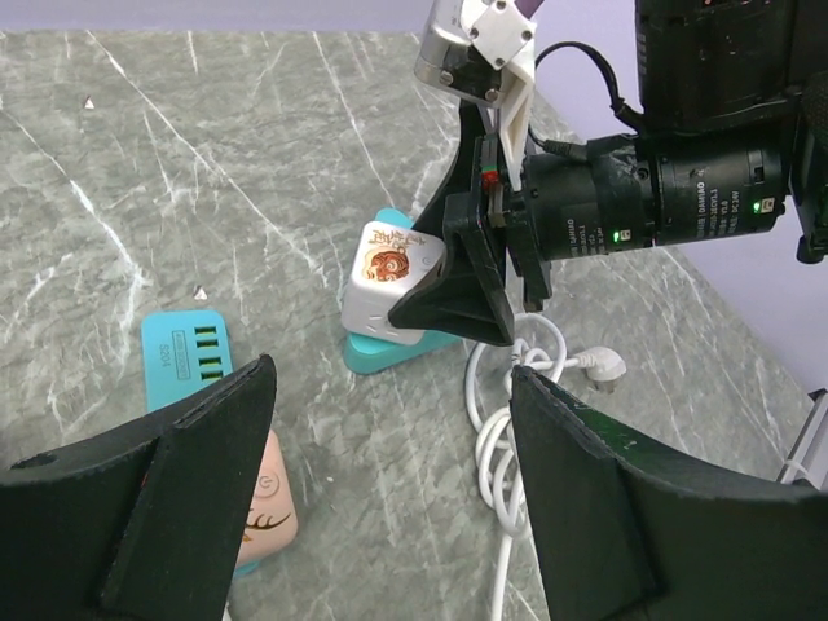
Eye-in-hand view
Q1. Fingertips to the white cube plug, what's the distance? Answer in a sentence.
A1. From the end effector fingertips to the white cube plug it is 176 mm.

